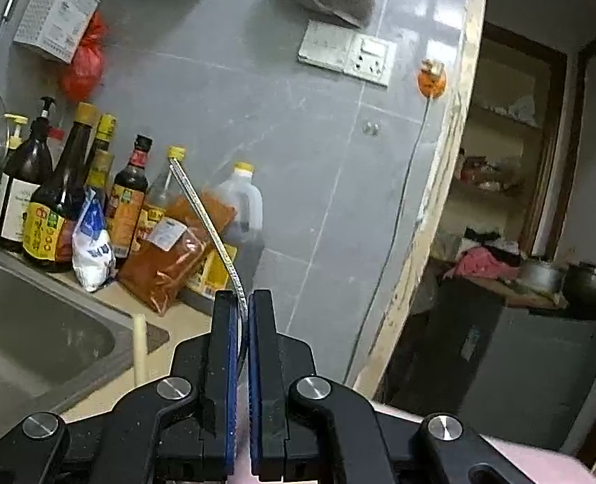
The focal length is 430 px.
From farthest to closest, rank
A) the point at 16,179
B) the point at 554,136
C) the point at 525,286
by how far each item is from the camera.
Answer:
the point at 554,136 → the point at 525,286 → the point at 16,179

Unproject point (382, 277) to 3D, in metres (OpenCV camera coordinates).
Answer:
(0.150, 0.064, 0.755)

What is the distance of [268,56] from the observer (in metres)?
0.735

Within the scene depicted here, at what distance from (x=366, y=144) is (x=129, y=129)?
45.2cm

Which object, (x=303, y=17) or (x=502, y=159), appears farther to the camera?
(x=502, y=159)

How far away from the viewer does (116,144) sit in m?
0.771

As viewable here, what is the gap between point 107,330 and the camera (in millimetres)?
495

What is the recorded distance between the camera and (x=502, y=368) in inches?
43.15

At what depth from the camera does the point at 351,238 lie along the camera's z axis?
751mm

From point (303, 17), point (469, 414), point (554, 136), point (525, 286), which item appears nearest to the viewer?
point (303, 17)

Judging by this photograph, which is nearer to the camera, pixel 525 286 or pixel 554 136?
pixel 525 286

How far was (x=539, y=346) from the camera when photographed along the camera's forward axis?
3.577 feet

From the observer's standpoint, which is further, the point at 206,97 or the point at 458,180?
the point at 458,180

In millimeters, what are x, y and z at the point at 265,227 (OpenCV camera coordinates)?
(-57, -26, 759)

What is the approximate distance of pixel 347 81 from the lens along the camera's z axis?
0.728 meters

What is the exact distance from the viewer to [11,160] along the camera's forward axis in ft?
1.869

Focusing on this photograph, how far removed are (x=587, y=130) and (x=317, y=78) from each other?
1.576 meters

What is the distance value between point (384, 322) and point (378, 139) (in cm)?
32.7

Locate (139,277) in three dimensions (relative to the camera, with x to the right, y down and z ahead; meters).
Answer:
(-0.241, 0.058, 0.628)

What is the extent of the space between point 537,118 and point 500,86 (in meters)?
0.256

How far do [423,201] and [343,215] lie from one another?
148 millimetres

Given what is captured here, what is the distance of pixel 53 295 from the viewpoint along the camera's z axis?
51.6 cm

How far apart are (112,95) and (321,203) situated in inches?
18.44
